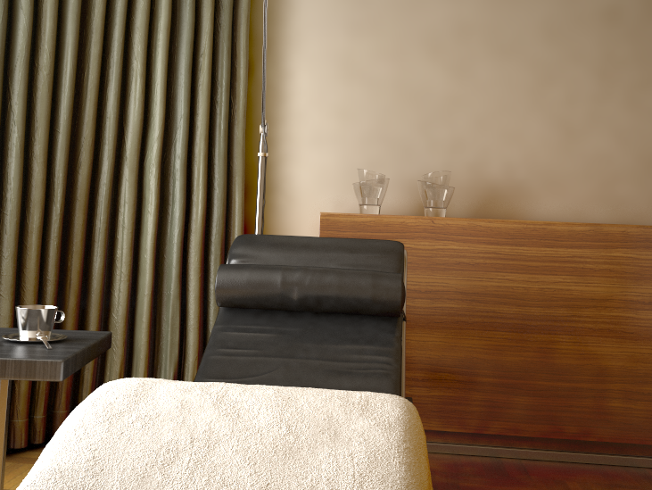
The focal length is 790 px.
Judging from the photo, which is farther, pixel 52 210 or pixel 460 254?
pixel 460 254

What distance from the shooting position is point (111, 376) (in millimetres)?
3098

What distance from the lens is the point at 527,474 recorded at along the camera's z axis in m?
2.87

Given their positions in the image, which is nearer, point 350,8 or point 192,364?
point 192,364

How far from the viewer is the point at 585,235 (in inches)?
119

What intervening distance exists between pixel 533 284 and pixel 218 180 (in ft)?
4.37

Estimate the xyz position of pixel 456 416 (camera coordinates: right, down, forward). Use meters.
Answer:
(0.49, 0.65, 3.07)

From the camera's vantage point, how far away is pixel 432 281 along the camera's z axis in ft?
10.1

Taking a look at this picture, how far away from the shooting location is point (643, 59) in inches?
135

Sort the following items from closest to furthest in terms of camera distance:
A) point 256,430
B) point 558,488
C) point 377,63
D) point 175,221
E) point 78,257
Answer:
point 256,430, point 558,488, point 78,257, point 175,221, point 377,63

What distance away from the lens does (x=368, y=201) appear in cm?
321

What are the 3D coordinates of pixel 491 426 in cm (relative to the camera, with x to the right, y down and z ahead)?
(62, 68, 306)

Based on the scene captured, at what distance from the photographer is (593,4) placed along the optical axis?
3.45 meters

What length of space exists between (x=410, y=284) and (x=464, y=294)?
0.68ft

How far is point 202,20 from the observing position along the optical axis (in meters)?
3.23

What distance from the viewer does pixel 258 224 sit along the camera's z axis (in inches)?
112

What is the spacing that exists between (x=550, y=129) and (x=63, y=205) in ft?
6.81

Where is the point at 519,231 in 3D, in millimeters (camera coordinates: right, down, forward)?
(744, -53, 3047)

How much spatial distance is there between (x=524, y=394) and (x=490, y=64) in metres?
1.43

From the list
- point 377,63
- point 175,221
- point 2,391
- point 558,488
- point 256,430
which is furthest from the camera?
point 377,63

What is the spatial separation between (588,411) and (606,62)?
1.51 metres

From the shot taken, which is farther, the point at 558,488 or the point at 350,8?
the point at 350,8

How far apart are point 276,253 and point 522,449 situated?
128 centimetres
